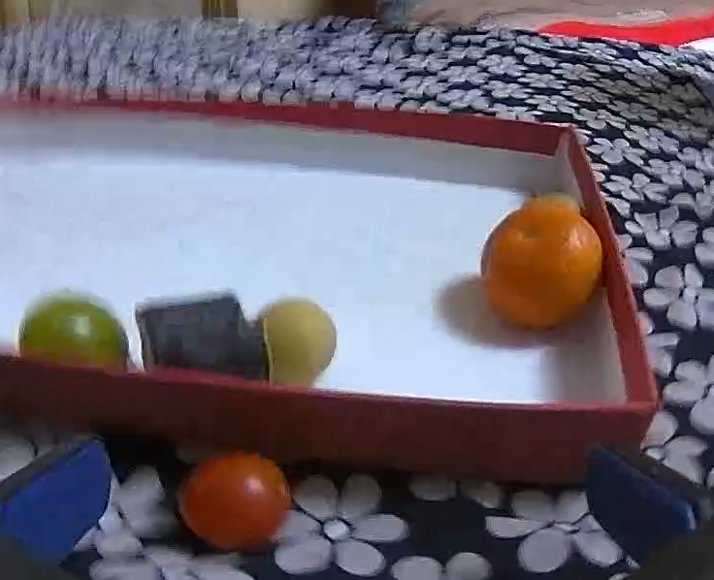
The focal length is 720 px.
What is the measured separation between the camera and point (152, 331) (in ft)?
0.647

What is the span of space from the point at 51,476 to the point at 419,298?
180 mm

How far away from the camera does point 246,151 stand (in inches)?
13.93

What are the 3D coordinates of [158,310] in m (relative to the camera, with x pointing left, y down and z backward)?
(0.057, 0.006, -0.204)

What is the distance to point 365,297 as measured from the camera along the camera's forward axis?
26.8cm

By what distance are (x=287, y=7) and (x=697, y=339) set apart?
3.780 feet

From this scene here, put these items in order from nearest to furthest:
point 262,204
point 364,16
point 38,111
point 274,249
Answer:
point 274,249 < point 262,204 < point 38,111 < point 364,16

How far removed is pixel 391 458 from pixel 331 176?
188 millimetres

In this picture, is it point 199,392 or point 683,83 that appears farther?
point 683,83

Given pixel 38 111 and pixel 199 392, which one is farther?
pixel 38 111

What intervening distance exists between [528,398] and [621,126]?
28.5cm

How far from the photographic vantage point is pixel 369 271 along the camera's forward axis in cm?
28.3

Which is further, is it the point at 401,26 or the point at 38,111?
the point at 401,26

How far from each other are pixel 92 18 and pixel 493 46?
2.330 ft

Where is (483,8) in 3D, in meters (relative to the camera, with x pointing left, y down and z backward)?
(-0.206, -0.455, -1.097)

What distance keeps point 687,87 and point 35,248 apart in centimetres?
49.2

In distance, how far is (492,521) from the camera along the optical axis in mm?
185

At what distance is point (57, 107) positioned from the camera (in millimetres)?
354

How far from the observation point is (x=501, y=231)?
0.254 metres

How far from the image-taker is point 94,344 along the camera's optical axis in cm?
20.2

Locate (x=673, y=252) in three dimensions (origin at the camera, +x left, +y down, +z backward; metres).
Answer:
(-0.140, -0.016, -0.297)

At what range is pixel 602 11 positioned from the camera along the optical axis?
120.0 centimetres

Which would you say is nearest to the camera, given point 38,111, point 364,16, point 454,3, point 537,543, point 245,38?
point 537,543
